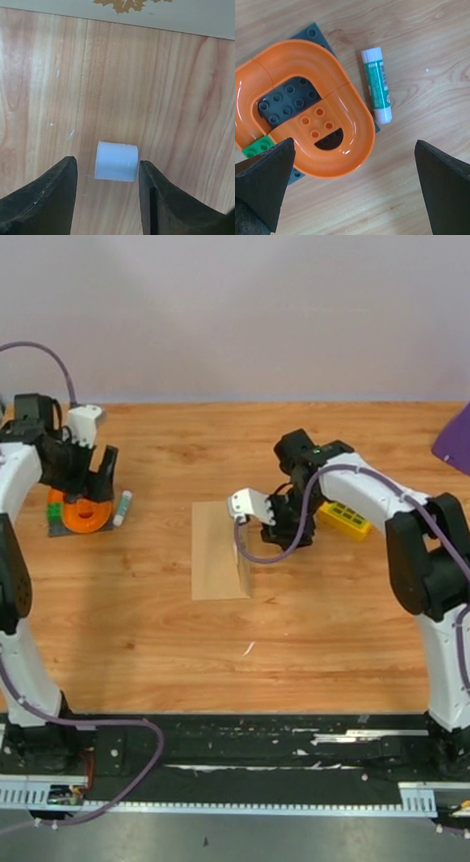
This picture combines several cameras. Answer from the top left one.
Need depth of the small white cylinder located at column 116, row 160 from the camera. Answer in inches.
5.6 inches from the camera.
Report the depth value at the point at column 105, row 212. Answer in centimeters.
17.7 centimeters, roughly.
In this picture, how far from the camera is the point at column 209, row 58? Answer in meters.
0.144 meters or so.
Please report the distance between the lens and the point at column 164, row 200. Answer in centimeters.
8.7 centimeters or so.
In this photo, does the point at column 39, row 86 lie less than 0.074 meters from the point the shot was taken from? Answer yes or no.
No
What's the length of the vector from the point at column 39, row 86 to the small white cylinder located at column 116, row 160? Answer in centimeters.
roughly 5.4 centimeters
